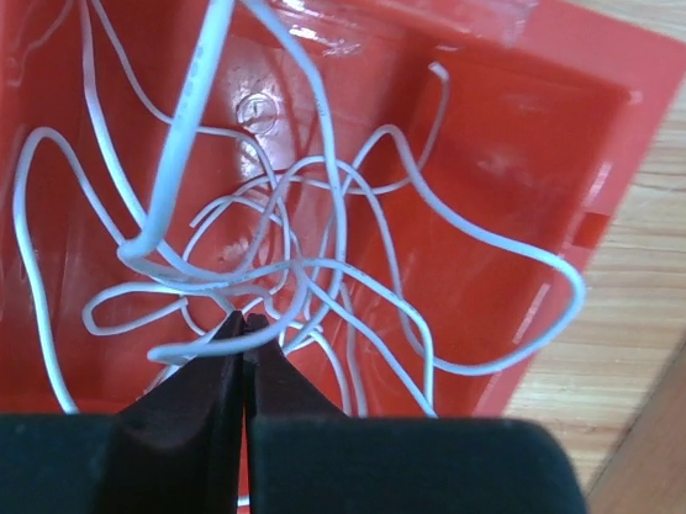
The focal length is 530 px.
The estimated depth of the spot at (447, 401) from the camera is 13 cm.
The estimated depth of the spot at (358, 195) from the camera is 17 cm.
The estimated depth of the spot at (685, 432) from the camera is 25 cm.
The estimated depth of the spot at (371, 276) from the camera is 18 cm.
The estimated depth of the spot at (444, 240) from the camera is 15 cm.
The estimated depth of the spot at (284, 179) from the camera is 16 cm.
